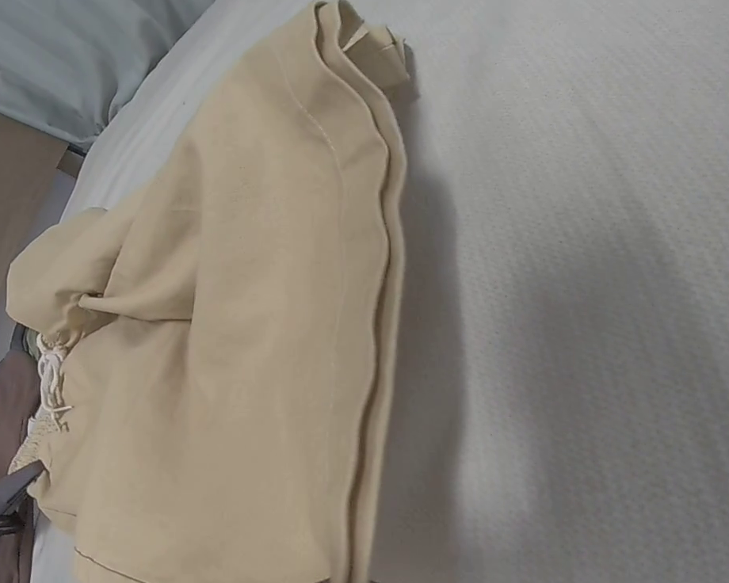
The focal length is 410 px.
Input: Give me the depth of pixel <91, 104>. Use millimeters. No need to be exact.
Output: 1105
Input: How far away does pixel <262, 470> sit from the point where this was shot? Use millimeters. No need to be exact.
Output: 121
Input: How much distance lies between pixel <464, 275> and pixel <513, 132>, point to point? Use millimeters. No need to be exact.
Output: 54
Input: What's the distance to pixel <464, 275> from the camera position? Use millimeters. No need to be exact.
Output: 123
